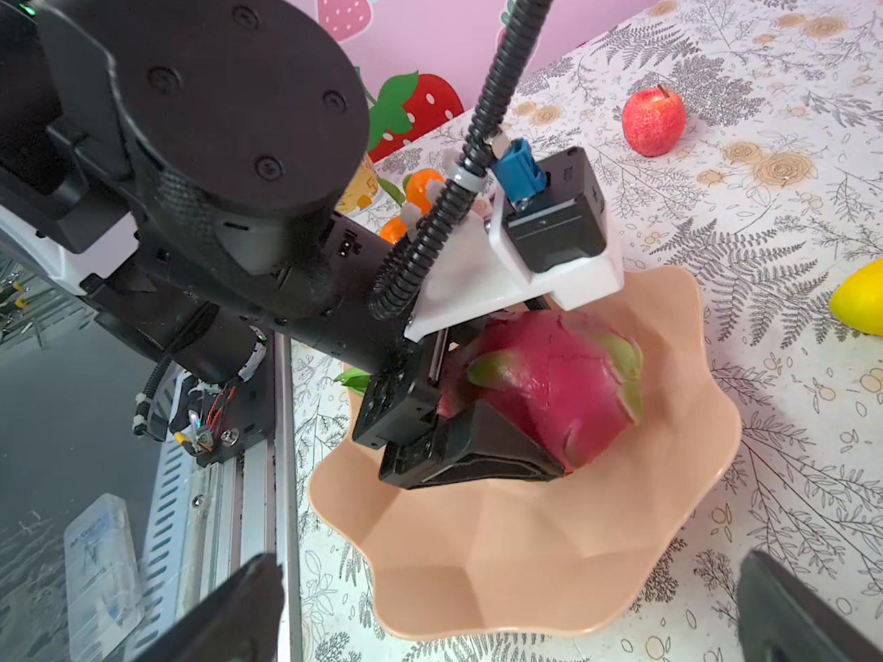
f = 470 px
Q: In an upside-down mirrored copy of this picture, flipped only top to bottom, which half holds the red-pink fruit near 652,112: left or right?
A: Right
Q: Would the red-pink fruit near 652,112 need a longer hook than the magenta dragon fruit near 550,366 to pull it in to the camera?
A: Yes
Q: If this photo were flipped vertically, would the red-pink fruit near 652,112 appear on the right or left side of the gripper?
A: Right
